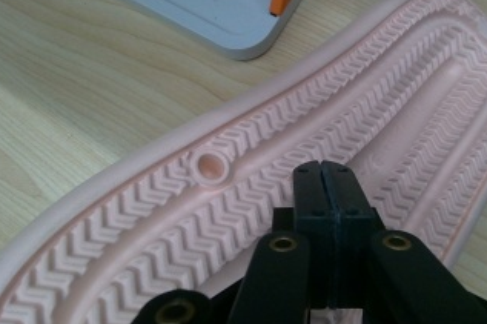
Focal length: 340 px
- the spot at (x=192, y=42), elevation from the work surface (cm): 0.0
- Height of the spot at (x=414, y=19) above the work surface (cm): 2.5
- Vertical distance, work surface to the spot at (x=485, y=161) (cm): 2.1
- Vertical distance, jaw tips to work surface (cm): 7.9
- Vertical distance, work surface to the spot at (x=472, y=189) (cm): 2.3
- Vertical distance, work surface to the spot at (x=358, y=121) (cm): 3.4
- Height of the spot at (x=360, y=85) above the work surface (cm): 3.2
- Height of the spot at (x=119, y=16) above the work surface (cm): 0.0
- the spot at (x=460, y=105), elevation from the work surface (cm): 1.7
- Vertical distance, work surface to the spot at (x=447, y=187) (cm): 2.6
